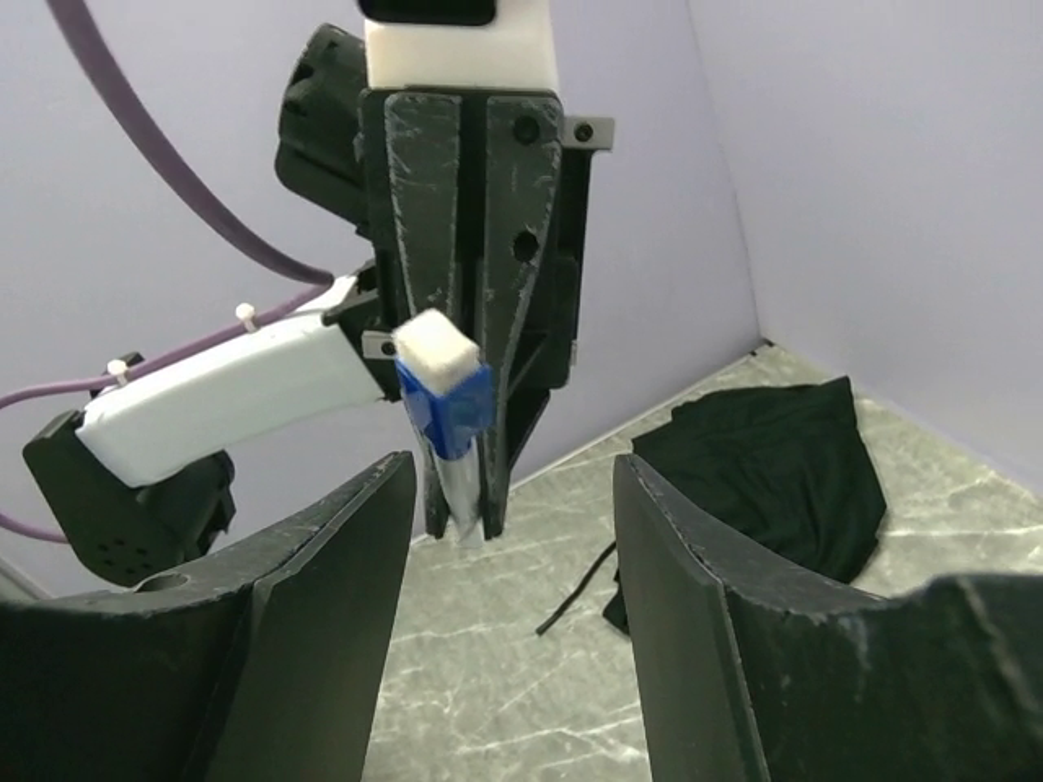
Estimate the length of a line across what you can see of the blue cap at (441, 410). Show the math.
Real span ≈ 1.6 cm
Endpoints: (408, 410), (492, 410)
Span in the image = 492 - 408 = 84 px
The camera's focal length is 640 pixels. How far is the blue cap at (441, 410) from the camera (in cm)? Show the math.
Distance from the camera = focal length * real span / span in the image = 640 * 1.6 / 84 = 12.2 cm
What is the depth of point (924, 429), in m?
0.692
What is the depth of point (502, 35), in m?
0.187
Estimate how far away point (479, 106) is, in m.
0.187
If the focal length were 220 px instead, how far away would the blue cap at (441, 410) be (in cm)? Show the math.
Distance from the camera = focal length * real span / span in the image = 220 * 1.6 / 84 = 4.2 cm
